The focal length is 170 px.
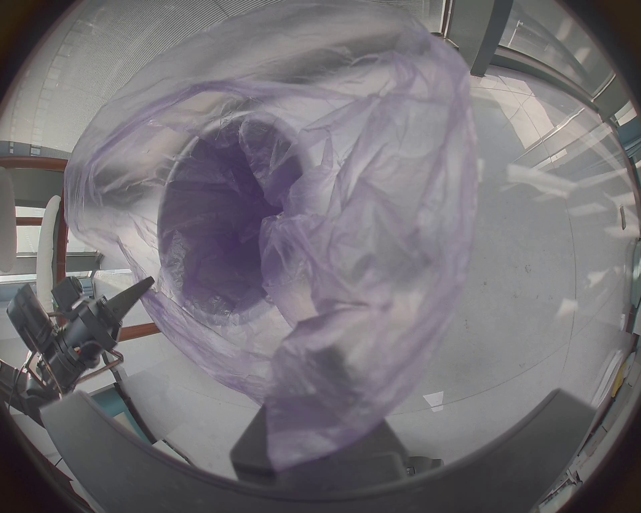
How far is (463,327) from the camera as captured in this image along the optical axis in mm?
305
